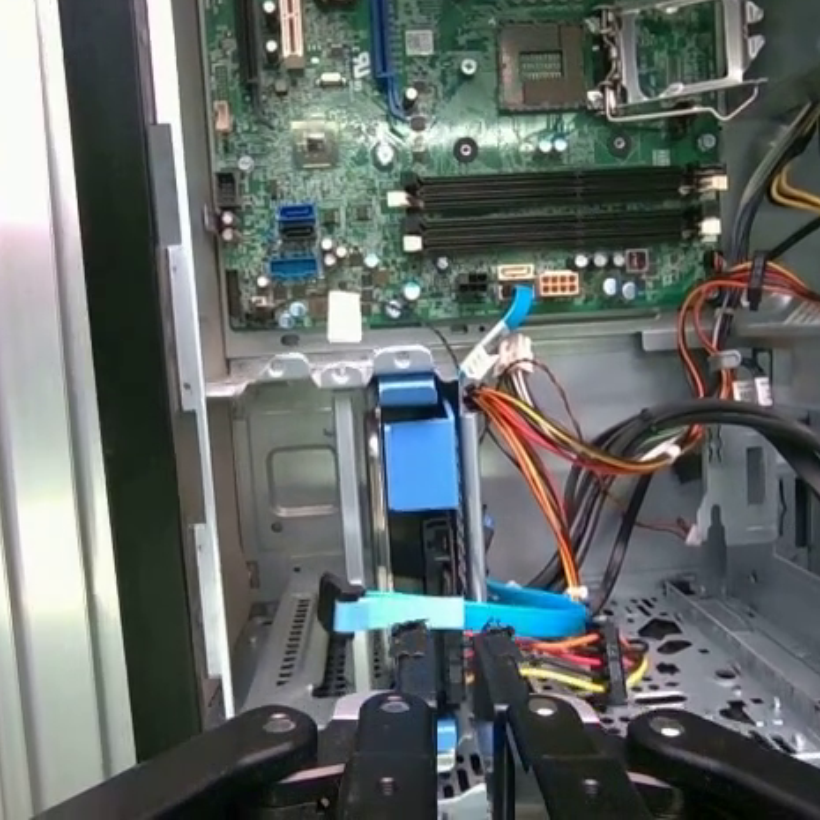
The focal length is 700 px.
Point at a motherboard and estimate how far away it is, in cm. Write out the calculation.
Position in the image: (420, 154)
Edge pixels: (213, 153), (719, 137)
Span in pixels = √((719 - 213)² + (153 - 137)²) = 506 px
Actual span ≈ 25.0 cm
Distance from the camera = focal length · actual span / span in pixels = 700 · 25.0 / 506 = 34.6 cm
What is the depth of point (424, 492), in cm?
21.0
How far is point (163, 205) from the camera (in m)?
0.188
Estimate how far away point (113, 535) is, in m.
0.190
